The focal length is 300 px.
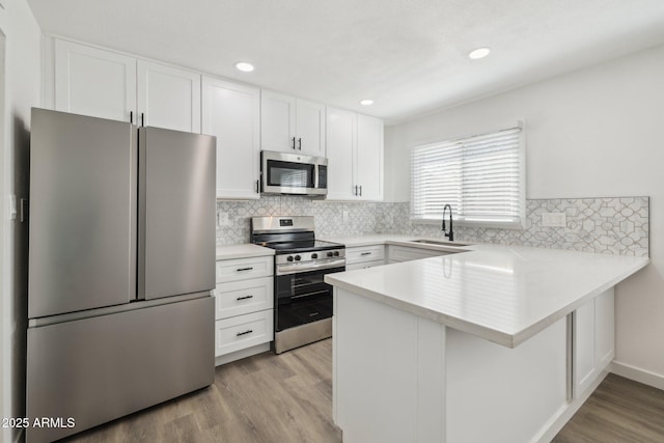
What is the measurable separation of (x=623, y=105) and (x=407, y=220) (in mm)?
2193

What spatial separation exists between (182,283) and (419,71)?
242 centimetres

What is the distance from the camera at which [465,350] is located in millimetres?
1025

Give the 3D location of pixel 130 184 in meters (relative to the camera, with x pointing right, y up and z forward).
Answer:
(-1.17, 0.22, 1.72)

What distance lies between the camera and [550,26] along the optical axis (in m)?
1.82

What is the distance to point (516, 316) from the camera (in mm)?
906

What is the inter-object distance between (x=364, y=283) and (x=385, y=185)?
2.96 metres

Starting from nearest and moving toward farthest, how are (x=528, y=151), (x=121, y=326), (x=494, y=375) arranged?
(x=494, y=375)
(x=121, y=326)
(x=528, y=151)

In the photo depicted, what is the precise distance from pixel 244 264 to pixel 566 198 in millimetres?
2714

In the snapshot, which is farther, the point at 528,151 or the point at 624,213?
the point at 528,151

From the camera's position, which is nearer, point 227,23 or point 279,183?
point 227,23

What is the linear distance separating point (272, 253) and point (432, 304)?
5.55ft

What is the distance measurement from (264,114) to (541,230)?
2722 millimetres

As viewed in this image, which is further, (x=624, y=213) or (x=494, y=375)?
(x=624, y=213)

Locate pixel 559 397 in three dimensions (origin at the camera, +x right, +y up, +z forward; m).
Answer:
(1.18, -0.92, 1.53)

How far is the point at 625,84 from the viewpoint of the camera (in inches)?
85.2

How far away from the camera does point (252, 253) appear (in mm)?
2395

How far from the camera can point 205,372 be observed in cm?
201

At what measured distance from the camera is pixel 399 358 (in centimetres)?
112

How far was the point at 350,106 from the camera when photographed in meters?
3.29

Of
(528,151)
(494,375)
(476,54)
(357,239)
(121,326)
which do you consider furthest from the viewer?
(357,239)

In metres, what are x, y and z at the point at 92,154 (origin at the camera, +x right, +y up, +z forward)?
(-1.30, 0.37, 1.61)

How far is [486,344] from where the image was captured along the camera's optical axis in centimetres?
110
